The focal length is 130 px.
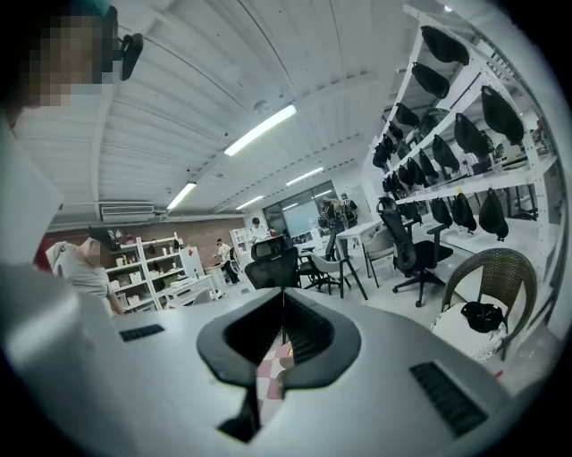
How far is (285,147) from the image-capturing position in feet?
9.026

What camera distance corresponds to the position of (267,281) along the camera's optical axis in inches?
44.54

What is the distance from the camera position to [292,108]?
1.344 meters

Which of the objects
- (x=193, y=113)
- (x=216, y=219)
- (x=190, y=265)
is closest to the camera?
(x=193, y=113)

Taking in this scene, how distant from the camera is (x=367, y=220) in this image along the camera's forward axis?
4.080 metres

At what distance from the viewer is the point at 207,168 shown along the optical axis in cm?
231.3

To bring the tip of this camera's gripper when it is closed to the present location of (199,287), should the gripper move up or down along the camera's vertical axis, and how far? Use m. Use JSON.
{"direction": "down", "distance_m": 1.471}

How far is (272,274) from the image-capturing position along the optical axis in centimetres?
113.3

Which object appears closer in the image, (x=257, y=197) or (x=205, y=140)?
(x=205, y=140)

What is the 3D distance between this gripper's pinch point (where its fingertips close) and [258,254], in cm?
103.2

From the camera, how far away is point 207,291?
1.321 metres

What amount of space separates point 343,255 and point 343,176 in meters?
2.965

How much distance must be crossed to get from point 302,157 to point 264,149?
1.231 meters

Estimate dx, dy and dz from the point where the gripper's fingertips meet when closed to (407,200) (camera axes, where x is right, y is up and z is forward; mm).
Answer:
(1488, 335, 1187)

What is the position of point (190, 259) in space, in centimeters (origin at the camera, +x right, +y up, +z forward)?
(-268.0, -101.1, 327.9)

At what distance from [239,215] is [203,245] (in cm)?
171.2

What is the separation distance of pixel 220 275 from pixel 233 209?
2342 mm

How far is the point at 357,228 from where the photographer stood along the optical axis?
2.383m

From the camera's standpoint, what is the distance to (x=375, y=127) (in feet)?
7.930

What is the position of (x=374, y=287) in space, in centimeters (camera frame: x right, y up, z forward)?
(121.5, -88.9, 156.2)

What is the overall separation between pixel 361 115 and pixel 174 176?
4048 millimetres

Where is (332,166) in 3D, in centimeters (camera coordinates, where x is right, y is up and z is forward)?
(157.6, 191.8, 418.5)

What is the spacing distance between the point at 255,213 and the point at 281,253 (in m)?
3.812

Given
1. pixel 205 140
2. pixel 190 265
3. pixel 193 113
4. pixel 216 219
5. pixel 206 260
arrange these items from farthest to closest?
pixel 216 219 > pixel 206 260 > pixel 190 265 > pixel 205 140 > pixel 193 113

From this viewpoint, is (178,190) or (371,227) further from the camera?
(178,190)

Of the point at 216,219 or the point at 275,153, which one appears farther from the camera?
the point at 216,219

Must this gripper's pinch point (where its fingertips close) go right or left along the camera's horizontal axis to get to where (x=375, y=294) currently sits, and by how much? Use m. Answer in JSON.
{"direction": "right", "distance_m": 1.152}
